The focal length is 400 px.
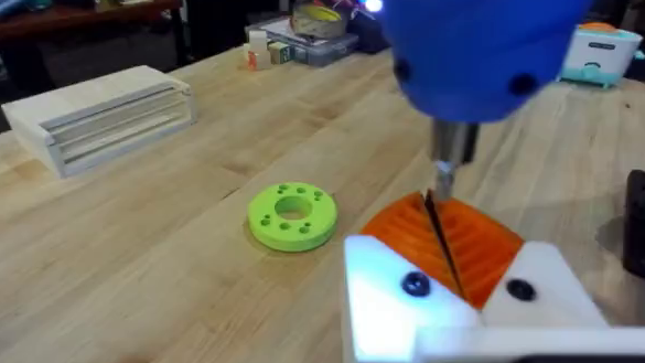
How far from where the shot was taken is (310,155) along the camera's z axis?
515 mm

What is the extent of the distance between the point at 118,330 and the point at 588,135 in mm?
644

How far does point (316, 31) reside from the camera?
0.754 meters

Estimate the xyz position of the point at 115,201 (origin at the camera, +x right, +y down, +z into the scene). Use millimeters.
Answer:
(-218, 21, 426)

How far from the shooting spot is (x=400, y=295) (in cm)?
11.6

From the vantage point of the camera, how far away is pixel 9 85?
242.8 centimetres

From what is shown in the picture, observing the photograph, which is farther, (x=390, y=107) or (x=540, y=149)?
(x=390, y=107)

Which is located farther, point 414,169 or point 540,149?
point 540,149

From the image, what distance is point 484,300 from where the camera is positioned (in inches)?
4.73

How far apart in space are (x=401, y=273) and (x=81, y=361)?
27.4 cm

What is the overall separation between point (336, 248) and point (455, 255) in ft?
0.829

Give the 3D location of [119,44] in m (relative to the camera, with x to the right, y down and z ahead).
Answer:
(-1.601, -1.080, 3.213)

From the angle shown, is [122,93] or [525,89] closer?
[525,89]

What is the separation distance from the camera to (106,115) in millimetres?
485

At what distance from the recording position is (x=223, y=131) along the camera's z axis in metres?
0.550

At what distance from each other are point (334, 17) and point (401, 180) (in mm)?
474

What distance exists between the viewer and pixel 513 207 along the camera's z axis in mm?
447
